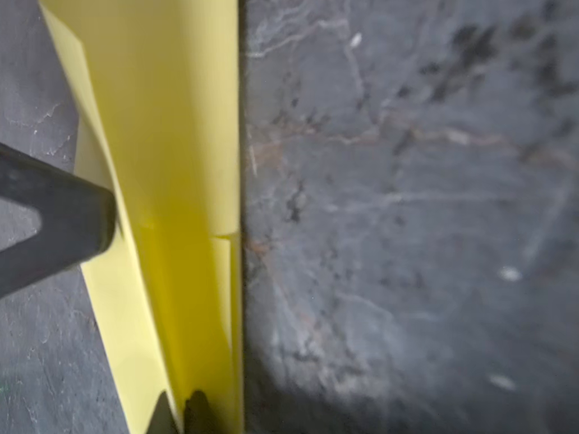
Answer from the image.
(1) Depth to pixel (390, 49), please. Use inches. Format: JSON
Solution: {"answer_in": 2.7}
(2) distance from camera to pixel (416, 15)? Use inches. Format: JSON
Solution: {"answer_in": 2.6}
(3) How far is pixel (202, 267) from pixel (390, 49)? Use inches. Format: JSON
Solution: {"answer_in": 2.3}
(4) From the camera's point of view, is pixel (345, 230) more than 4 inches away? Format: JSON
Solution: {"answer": false}
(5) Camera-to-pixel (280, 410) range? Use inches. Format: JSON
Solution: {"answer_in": 3.2}
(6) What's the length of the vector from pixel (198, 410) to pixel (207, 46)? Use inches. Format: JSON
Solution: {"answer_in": 3.2}
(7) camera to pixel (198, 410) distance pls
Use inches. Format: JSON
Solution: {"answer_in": 3.3}
